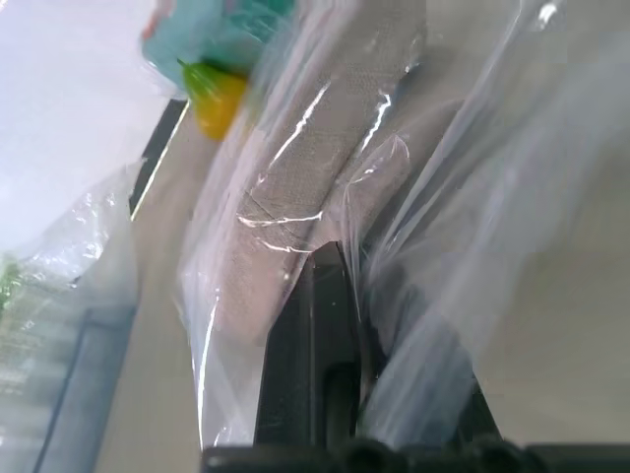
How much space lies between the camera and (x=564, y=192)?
12.2 cm

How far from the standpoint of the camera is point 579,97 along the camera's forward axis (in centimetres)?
12.7

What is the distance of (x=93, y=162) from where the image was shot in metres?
0.496

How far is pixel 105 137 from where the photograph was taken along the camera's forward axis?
0.500m

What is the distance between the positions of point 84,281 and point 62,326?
38 millimetres

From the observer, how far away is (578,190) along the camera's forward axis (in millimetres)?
123

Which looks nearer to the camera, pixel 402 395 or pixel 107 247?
pixel 402 395

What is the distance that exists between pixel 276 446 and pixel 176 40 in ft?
1.198

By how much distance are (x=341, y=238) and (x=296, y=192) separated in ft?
0.081

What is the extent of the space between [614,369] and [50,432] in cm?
32.1

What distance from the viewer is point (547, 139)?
0.125 m

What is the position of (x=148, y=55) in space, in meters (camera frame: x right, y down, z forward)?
(-0.168, -0.182, 0.385)

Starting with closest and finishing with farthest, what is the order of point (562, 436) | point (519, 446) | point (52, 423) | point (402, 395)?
point (519, 446) → point (402, 395) → point (562, 436) → point (52, 423)

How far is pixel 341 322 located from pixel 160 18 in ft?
1.136

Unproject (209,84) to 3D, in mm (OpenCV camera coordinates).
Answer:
(-93, -135, 338)

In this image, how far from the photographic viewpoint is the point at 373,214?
10.3cm

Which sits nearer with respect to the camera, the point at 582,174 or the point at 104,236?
the point at 582,174

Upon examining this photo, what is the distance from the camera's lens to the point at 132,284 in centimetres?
33.1

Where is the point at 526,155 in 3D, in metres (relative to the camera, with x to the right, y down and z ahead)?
(0.067, -0.027, 0.124)

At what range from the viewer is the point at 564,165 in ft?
0.404

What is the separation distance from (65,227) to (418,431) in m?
0.348

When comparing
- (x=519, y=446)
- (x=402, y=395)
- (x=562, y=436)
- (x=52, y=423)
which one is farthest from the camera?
(x=52, y=423)

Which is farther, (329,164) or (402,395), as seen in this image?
(329,164)
